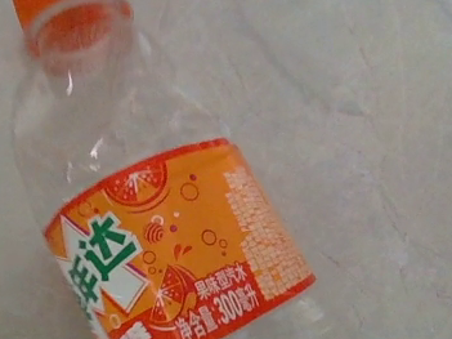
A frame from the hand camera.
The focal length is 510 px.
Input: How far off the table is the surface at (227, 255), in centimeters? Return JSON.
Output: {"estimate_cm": 5.6}
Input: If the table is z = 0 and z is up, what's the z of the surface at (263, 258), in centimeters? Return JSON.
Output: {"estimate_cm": 5.3}
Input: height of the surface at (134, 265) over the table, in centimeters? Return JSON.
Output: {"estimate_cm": 5.3}
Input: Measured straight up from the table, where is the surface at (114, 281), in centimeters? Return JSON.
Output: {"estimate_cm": 5.0}
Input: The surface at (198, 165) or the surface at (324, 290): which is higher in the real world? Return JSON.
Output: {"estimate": "surface at (198, 165)"}
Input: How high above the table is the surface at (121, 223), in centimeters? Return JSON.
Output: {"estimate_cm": 5.2}
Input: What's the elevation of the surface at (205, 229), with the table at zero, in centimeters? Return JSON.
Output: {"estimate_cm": 5.6}
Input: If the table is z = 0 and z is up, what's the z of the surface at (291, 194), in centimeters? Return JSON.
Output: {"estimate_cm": 0.0}
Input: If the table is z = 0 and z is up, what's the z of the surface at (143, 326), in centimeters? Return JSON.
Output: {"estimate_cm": 5.3}
